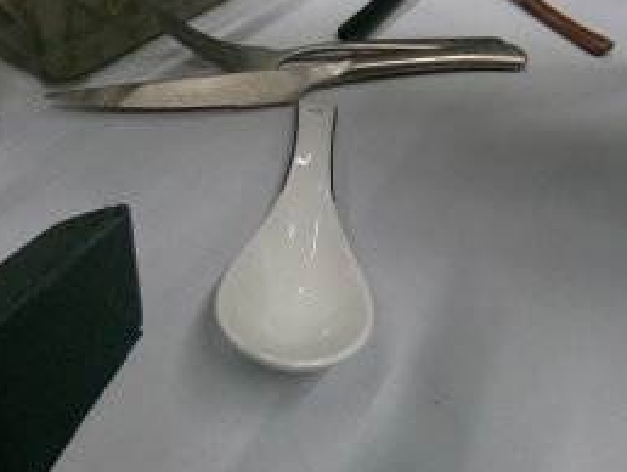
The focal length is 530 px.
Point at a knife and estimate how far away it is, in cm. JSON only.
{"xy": [263, 86], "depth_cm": 23.2}
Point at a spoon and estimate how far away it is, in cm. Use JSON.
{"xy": [292, 298], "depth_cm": 15.0}
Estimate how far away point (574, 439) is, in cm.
14.7
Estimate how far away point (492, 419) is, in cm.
14.7
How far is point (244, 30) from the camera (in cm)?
26.8
